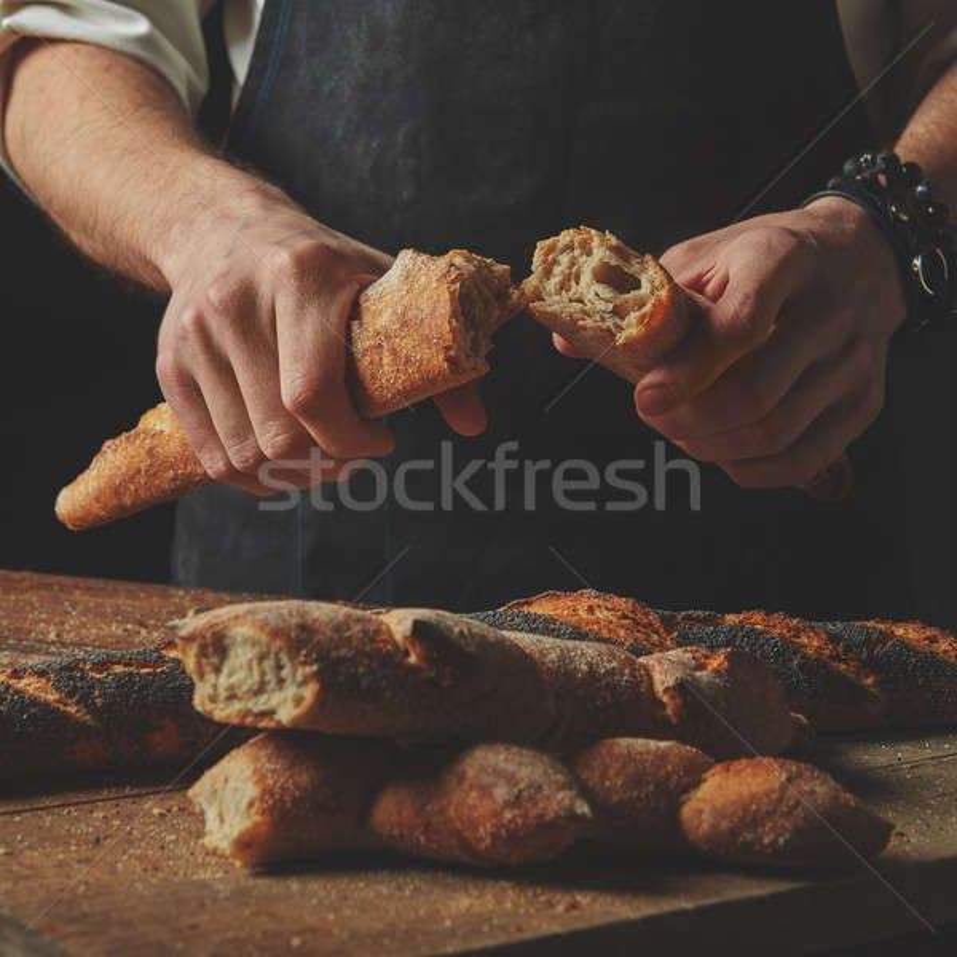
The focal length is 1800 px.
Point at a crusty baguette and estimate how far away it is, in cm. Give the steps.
Pixel: (525, 804)
Endpoints: (190, 795), (889, 828)
Size in the image = sqrt((889 - 190)^2 + (828 - 795)^2) = 700 px
Real size ≈ 24.0 cm
Depth = focal length * real size / size in the image = 1800 * 24.0 / 700 = 61.7 cm
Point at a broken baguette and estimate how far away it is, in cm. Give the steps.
Pixel: (469, 681)
Endpoints: (182, 657), (790, 715)
Size in the image = sqrt((790 - 182)^2 + (715 - 657)^2) = 611 px
Real size ≈ 21.3 cm
Depth = focal length * real size / size in the image = 1800 * 21.3 / 611 = 62.7 cm
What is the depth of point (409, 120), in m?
1.025
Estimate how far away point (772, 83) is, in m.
1.015
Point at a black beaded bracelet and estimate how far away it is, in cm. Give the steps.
Pixel: (906, 228)
Endpoints: (863, 153), (954, 315)
Size in the image = sqrt((954 - 863)^2 + (315 - 153)^2) = 186 px
Real size ≈ 9.2 cm
Depth = focal length * real size / size in the image = 1800 * 9.2 / 186 = 89.0 cm
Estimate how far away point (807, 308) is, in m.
0.835
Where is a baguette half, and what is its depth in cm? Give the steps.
Pixel: (606, 300)
Endpoints: (535, 252), (675, 345)
Size in the image = sqrt((675 - 535)^2 + (345 - 252)^2) = 168 px
Real size ≈ 7.3 cm
Depth = focal length * real size / size in the image = 1800 * 7.3 / 168 = 78.2 cm
